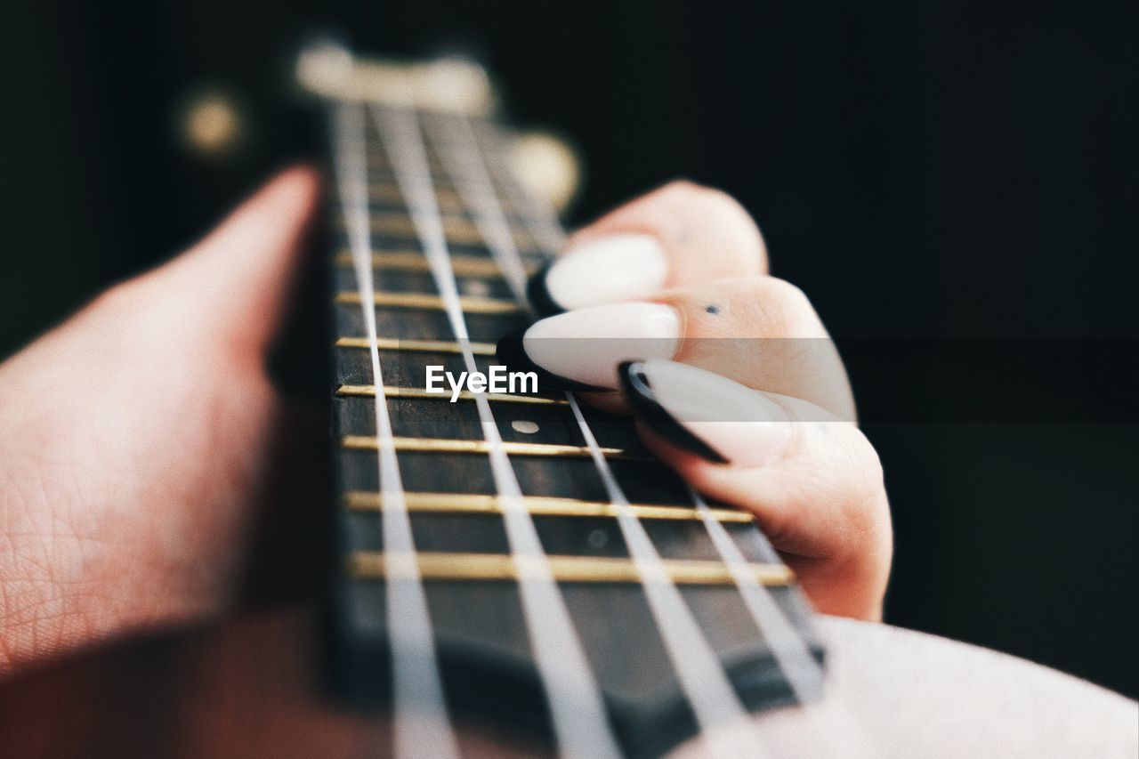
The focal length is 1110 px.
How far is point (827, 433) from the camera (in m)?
0.133
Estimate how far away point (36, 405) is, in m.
0.174
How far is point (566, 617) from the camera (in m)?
0.106
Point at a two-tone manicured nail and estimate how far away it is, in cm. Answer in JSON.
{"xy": [591, 344], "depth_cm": 13.1}
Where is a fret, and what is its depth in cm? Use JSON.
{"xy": [561, 568], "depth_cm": 11.2}
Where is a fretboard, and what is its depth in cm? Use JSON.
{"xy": [533, 456], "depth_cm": 12.8}
